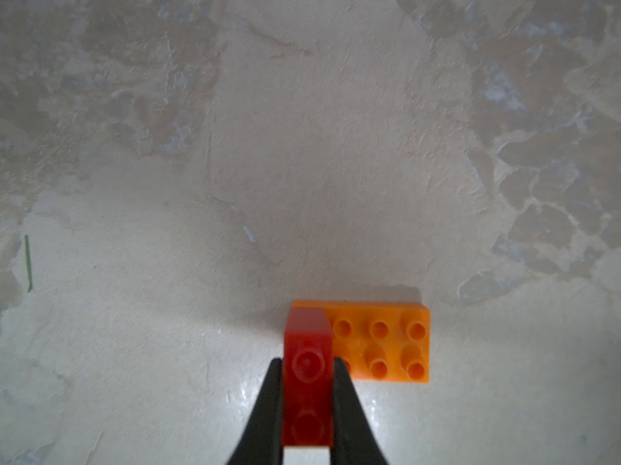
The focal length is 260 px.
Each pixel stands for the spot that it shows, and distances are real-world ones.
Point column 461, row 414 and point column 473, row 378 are 1.7 centimeters apart.
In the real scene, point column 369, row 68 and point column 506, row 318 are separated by 12.8 centimeters, point to point.
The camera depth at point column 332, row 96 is 12.2 centimeters.
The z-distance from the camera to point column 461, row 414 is 12.5 centimeters.
